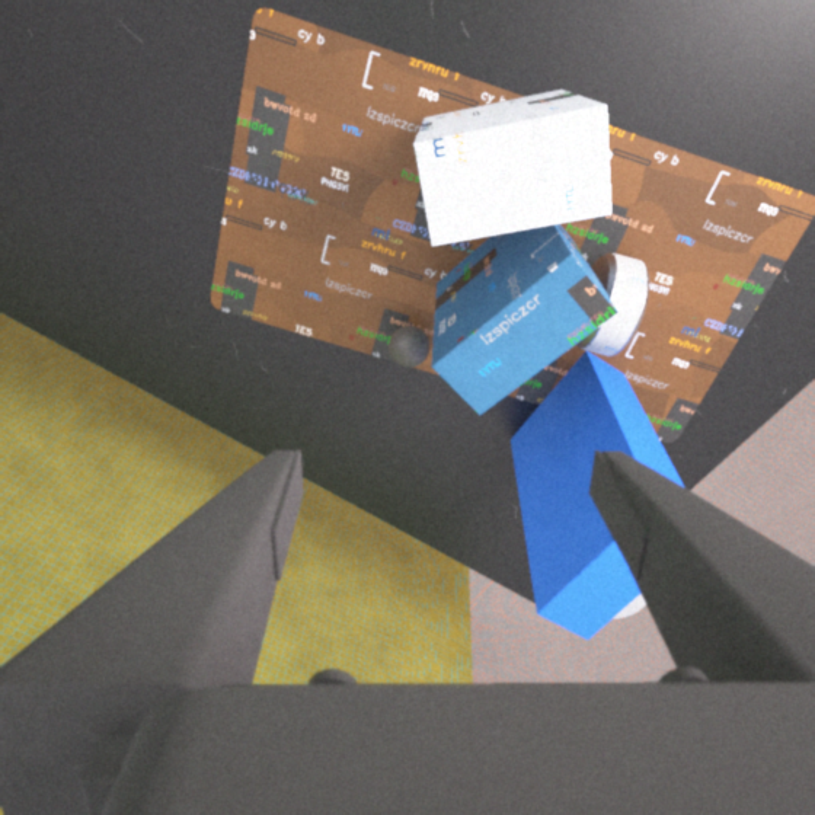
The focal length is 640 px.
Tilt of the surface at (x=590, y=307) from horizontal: 0 deg
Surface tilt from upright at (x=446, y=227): 90 deg
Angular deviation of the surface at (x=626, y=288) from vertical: 52 deg
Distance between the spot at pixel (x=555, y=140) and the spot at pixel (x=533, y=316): 106 millimeters
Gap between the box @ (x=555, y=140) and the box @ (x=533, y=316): 17 millimeters
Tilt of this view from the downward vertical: 29 deg
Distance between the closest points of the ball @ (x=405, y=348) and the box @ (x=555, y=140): 120 millimeters
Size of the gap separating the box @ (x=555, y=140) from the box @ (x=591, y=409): 171 millimeters
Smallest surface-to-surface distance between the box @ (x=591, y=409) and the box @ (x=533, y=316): 96 millimeters
